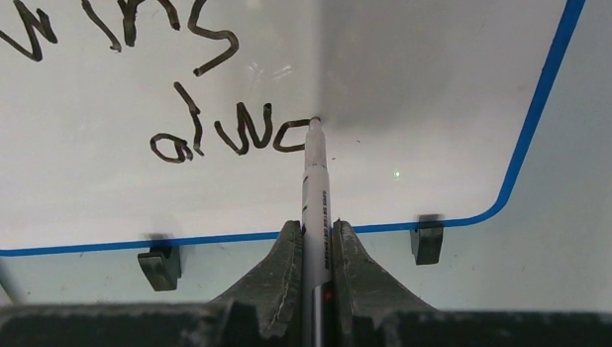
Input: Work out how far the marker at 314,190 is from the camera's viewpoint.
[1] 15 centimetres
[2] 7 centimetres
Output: 1
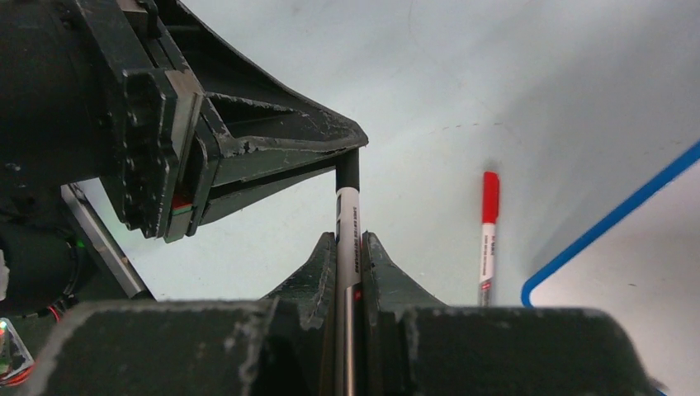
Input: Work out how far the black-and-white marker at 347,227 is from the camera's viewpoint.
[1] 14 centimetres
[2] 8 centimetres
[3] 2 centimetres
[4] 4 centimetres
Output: 1
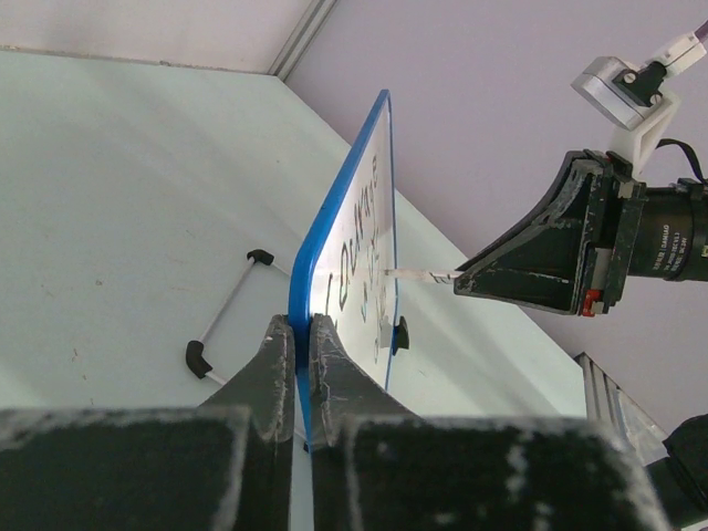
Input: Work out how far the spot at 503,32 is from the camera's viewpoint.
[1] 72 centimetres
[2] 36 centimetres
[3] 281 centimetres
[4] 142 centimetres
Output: 1
